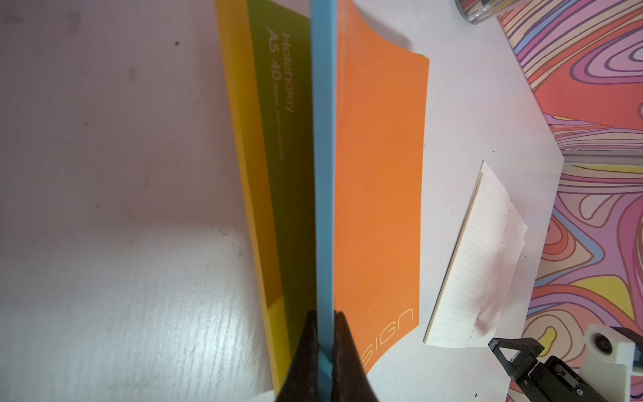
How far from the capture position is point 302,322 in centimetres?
11.4

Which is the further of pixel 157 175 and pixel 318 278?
pixel 157 175

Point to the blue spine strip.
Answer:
[324,173]

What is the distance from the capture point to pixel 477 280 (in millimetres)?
343

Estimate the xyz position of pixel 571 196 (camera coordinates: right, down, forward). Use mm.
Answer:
(735, -5, 661)

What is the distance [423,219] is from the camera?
224 mm

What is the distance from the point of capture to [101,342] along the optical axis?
0.090 m

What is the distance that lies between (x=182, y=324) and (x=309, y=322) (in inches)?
2.64

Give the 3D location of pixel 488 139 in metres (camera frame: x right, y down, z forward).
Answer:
(0.215, -0.072, 0.292)

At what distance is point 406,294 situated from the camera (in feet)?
0.628

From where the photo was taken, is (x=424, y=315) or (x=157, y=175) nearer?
(x=157, y=175)

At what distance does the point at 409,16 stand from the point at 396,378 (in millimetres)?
318

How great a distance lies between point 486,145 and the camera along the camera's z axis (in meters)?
0.289

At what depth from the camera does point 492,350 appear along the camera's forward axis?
1.104ft

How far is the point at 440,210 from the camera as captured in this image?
0.800 ft

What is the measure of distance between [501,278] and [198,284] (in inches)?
19.68

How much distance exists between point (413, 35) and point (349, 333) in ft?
0.649

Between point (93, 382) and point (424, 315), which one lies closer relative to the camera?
point (93, 382)
